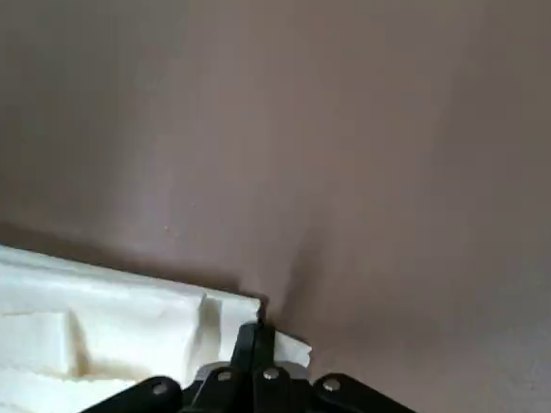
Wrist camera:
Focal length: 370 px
Question: how far is the tablecloth near 89,330 from the surface at 375,221 in real life
(1) 219 mm
(2) 136 mm
Answer: 2

Question: Please tell me the depth of the tablecloth near 89,330 as seen from the camera.
(1) 167 mm
(2) 89 mm
Answer: 1

Question: Report the depth value at the surface at 30,61.
(1) 89 mm
(2) 307 mm
(3) 165 mm
(4) 48 mm
Answer: 3

Question: Check: the surface at 8,173 nearer than 70 mm to camera?
(1) No
(2) Yes
Answer: 1

Question: Checking: how far is the surface at 98,244 from the surface at 30,61?
(1) 87 mm
(2) 61 mm
(3) 125 mm
(4) 43 mm
Answer: 1

Question: Please compute the straight-line distance between the surface at 498,155 and the surface at 444,207.
(1) 54 mm
(2) 27 mm
(3) 13 mm
Answer: 2

Question: In terms of distance to the camera, which is greater: the surface at 98,244 or the surface at 444,207?
(1) the surface at 98,244
(2) the surface at 444,207
Answer: 1

Question: I need to know which of the surface at 23,239 and the surface at 375,221 is farther from the camera.
(1) the surface at 23,239
(2) the surface at 375,221
Answer: 1

